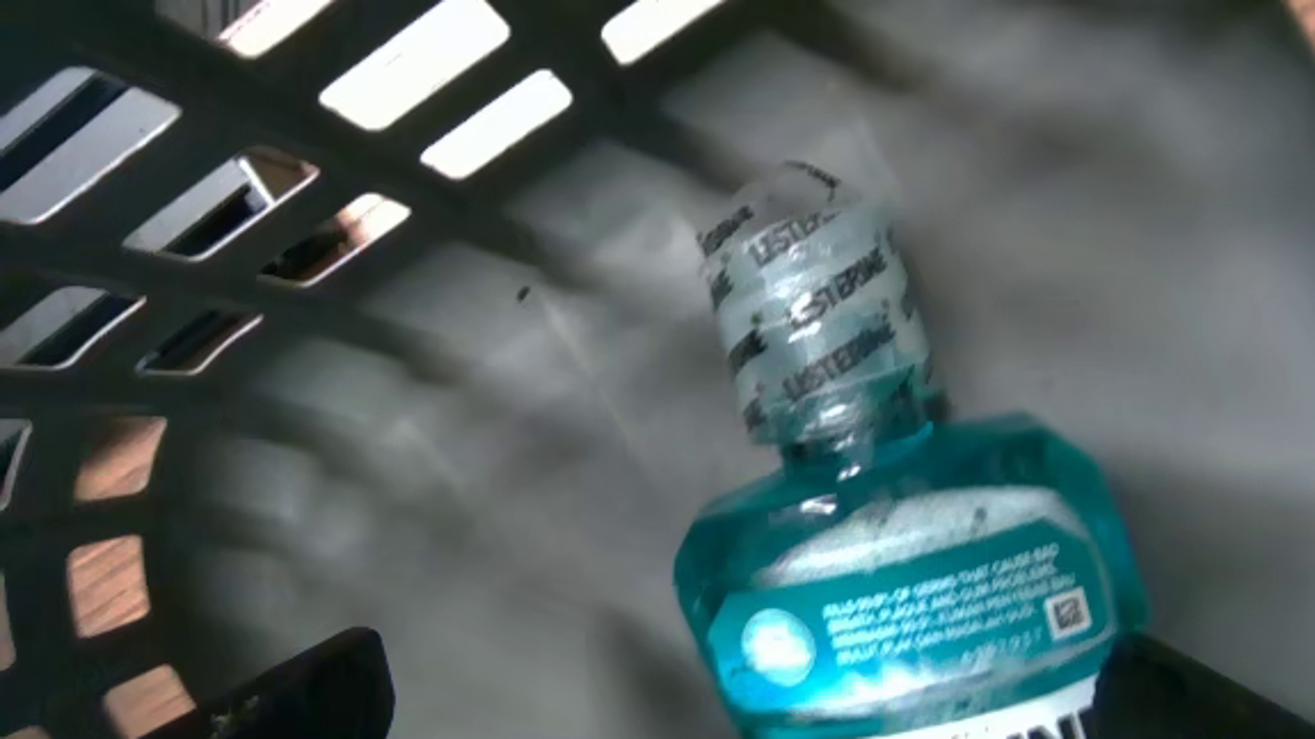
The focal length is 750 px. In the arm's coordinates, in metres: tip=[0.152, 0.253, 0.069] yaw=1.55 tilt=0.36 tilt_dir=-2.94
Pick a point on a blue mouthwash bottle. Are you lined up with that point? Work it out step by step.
Blue mouthwash bottle: pixel (915, 575)
Going straight down, the gripper lands at: (739, 630)
Gap right in the picture ≈ 0.025 m
Gap up in the picture ≈ 0.011 m
Picture right, in the arm's axes = (cos(yaw), sin(yaw)) = (cos(1.55), sin(1.55)) = (0.021, 1.000)
Picture up, in the arm's axes = (-sin(yaw), cos(yaw)) = (-1.000, 0.021)
Move = gap right * picture right + gap up * picture up = 0.025 * (0.021, 1.000) + 0.011 * (-1.000, 0.021) = (-0.010, 0.025) m
New position = tip + move = (0.152, 0.253) + (-0.010, 0.025) = (0.142, 0.278) m
Distance to move = sqrt((-0.010)^2 + 0.025^2) = 0.027 m
Lined up (within 0.02 m)? 0.027 >= 0.02, so no
